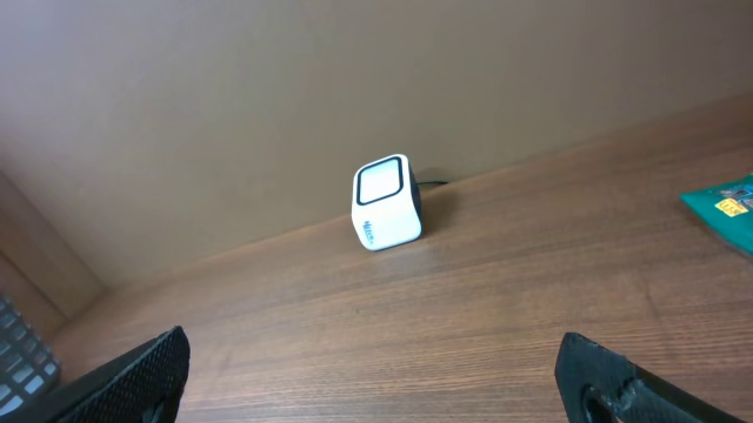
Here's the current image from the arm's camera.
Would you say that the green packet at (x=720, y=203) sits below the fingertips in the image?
no
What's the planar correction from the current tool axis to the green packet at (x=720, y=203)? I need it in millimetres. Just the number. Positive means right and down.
[295, 57]
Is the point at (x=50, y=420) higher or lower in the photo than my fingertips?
lower
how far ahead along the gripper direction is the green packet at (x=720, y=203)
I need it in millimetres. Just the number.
226
